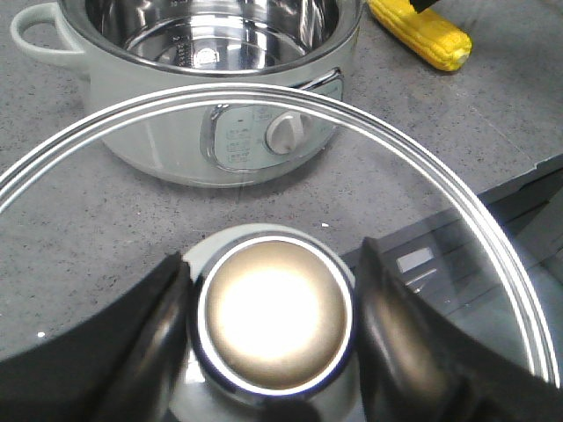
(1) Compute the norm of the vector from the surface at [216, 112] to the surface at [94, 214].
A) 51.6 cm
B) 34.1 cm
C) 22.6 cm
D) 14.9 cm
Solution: D) 14.9 cm
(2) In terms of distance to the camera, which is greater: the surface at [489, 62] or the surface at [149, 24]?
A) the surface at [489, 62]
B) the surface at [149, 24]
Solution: A) the surface at [489, 62]
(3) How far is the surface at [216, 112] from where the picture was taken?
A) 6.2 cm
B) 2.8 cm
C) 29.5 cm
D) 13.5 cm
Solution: C) 29.5 cm
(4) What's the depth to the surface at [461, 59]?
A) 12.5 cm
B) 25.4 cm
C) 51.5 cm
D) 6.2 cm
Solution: C) 51.5 cm
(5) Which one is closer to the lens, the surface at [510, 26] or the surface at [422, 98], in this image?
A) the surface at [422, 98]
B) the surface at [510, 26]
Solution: A) the surface at [422, 98]
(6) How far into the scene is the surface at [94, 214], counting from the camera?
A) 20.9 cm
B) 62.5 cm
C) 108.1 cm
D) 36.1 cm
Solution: D) 36.1 cm
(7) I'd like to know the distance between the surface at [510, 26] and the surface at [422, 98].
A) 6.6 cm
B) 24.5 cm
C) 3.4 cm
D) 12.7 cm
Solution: B) 24.5 cm
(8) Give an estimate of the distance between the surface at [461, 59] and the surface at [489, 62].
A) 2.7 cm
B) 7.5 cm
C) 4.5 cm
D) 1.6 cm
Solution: B) 7.5 cm
